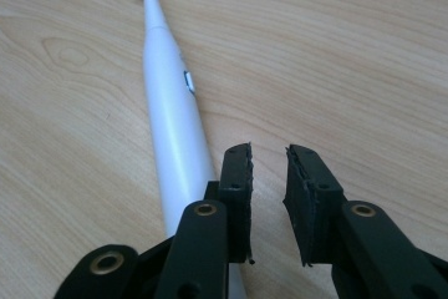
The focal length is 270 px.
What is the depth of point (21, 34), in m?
0.193
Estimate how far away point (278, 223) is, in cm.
12.2
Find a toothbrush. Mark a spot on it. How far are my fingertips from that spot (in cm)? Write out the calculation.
Where the fingertips would meet: pixel (267, 170), depth ≈ 11.2 cm
Toothbrush: pixel (172, 117), depth ≈ 13.3 cm
Forward = object depth - fingertip depth = 13.3 - 11.2 = 2.1 cm
Right of the fingertips ≈ -4.5 cm
Down from the fingertips ≈ -2.4 cm
Straight-line distance = √(forward² + right² + down²) = √(2.1² + (-4.5)² + (-2.4)²) = 5.5 cm
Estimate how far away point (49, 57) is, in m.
0.180
